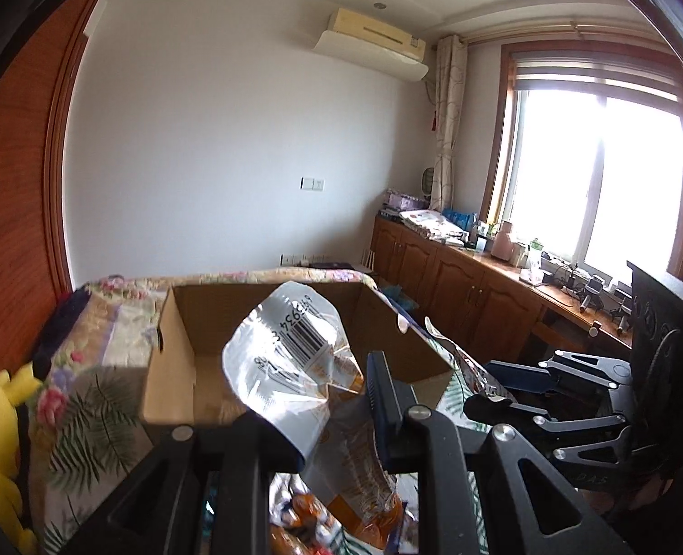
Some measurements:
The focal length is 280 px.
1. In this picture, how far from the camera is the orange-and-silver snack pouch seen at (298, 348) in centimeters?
Approximately 9cm
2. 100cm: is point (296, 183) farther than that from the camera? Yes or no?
Yes
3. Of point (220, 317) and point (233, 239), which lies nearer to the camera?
Point (220, 317)
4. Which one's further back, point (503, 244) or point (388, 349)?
Point (503, 244)
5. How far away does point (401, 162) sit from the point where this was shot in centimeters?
Approximately 216cm
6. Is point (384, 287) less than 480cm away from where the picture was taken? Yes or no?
Yes
